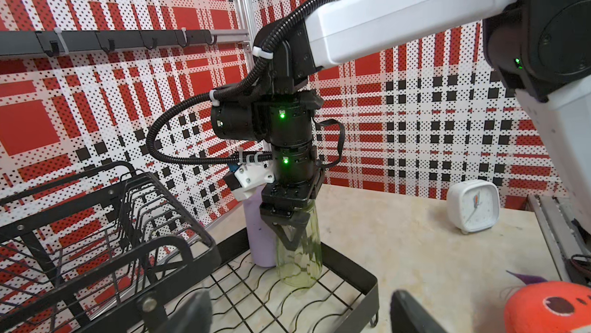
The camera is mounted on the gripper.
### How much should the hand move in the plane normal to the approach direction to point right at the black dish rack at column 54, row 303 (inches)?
5.2 inches left and 1.4 inches down

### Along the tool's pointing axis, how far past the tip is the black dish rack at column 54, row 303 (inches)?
1.0 inches

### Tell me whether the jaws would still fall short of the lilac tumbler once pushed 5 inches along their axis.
yes

